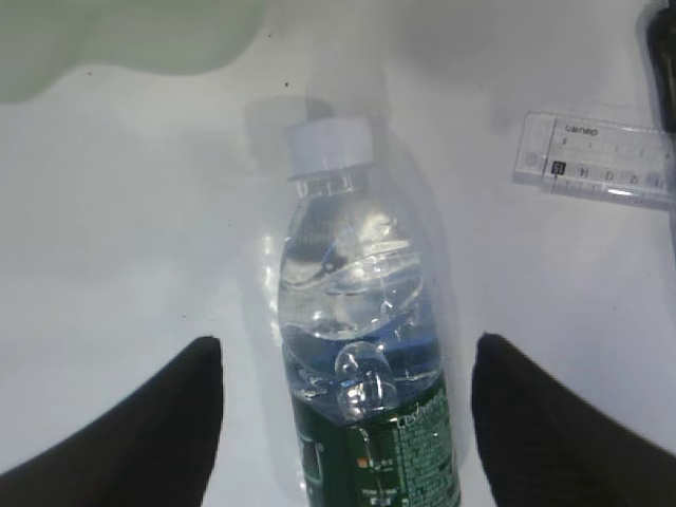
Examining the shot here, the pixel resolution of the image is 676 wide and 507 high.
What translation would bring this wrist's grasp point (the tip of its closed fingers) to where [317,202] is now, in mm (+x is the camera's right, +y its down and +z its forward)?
(-9, -44, 58)

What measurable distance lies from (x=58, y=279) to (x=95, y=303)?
1.9 centimetres

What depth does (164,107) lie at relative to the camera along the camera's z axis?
8.42 inches

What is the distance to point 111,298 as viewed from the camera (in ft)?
0.75

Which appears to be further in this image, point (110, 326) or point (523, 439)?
point (110, 326)

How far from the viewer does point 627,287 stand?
0.728ft

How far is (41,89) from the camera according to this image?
0.702 feet

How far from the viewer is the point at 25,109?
0.707 feet

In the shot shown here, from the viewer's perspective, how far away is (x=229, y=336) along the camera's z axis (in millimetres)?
231

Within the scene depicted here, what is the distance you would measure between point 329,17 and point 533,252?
128 mm

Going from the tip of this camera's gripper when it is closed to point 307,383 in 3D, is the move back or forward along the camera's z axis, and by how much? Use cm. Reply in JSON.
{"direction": "forward", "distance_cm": 6.1}

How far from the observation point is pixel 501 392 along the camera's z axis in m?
0.10

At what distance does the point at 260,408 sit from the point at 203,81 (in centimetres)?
14.4

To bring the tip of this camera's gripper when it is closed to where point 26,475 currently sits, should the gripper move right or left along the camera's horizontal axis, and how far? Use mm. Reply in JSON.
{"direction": "left", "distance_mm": 42}

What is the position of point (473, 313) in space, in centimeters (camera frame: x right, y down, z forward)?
(5.9, 3.3, 22.6)

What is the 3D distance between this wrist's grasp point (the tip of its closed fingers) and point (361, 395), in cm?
5.8

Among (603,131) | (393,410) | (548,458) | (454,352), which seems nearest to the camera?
(548,458)

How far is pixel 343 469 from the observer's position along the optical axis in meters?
0.18

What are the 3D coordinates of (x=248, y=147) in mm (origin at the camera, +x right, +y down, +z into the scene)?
(-37, -37, 216)

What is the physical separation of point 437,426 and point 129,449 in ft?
0.43

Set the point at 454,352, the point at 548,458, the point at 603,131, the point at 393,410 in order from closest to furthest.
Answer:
the point at 548,458, the point at 393,410, the point at 603,131, the point at 454,352

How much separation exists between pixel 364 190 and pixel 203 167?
7.6 centimetres

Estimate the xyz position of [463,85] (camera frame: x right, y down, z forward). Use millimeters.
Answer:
(50, -61, 209)

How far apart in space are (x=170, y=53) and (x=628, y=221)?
0.20 meters

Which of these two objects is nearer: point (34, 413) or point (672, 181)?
point (672, 181)

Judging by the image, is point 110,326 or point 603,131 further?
point 110,326

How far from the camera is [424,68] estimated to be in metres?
0.21
